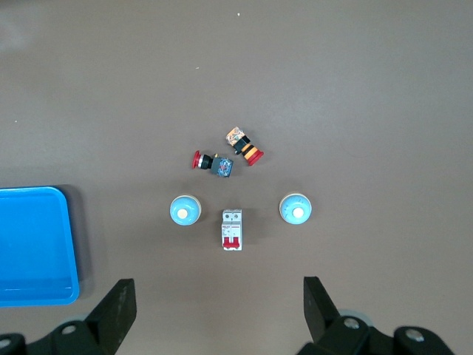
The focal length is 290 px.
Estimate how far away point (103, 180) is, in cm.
60.8
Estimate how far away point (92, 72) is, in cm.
57.8
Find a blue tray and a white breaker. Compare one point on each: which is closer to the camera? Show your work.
Blue tray: pixel (38, 270), depth: about 64.2 cm
White breaker: pixel (232, 228), depth: about 54.0 cm
Compare the depths: 54.0 < 64.2
Answer: white breaker
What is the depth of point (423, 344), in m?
0.091
